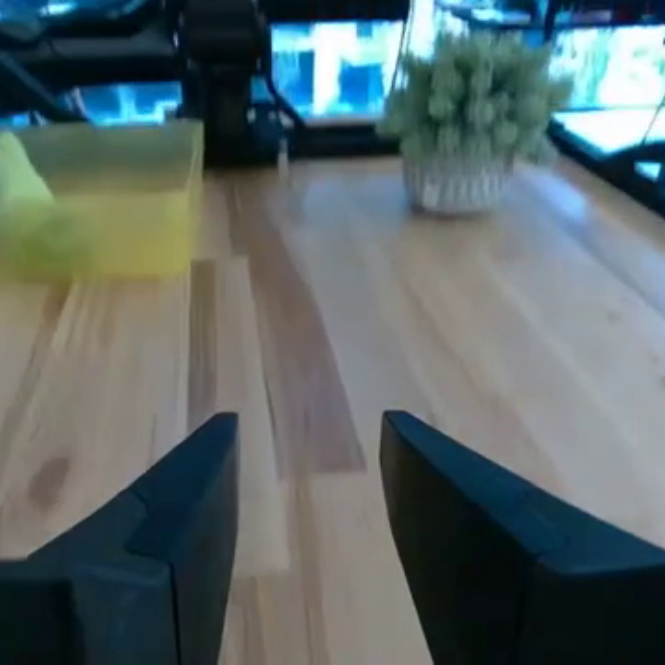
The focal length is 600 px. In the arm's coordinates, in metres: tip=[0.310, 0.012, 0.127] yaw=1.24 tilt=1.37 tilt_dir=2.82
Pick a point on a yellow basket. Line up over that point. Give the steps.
Yellow basket: at (102, 220)
Spot straight below the gripper: below the picture
Gap right in the picture ≈ -0.119 m
Gap up in the picture ≈ 0.316 m
Picture right, in the arm's axes = (cos(yaw), sin(yaw)) = (cos(1.24), sin(1.24)) = (0.325, 0.946)
Picture up, in the arm's axes = (-sin(yaw), cos(yaw)) = (-0.946, 0.325)
Move = gap right · picture right + gap up · picture up = -0.119 · (0.325, 0.946) + 0.316 · (-0.946, 0.325) = (-0.338, -0.010) m
Goal = tip + move = (0.310, 0.012) + (-0.338, -0.010) = (-0.028, 0.002) m
Distance to move = √((-0.338)² + (-0.010)²) = 0.338 m
Lined up already (within 0.02 m)? 0.338 ≥ 0.02, so no
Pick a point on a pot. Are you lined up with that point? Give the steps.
Pot: at (470, 111)
Spot straight below the gripper: below the picture
Gap right in the picture ≈ 0.152 m
Gap up in the picture ≈ 0.394 m
Picture right, in the arm's axes = (cos(yaw), sin(yaw)) = (cos(1.24), sin(1.24)) = (0.325, 0.946)
Picture up, in the arm's axes = (-sin(yaw), cos(yaw)) = (-0.946, 0.325)
Move = gap right · picture right + gap up · picture up = 0.152 · (0.325, 0.946) + 0.394 · (-0.946, 0.325) = (-0.323, 0.272) m
Goal = tip + move = (0.310, 0.012) + (-0.323, 0.272) = (-0.013, 0.284) m
Distance to move = √((-0.323)² + 0.272²) = 0.422 m
Lined up (within 0.02 m)? 0.422 ≥ 0.02, so no
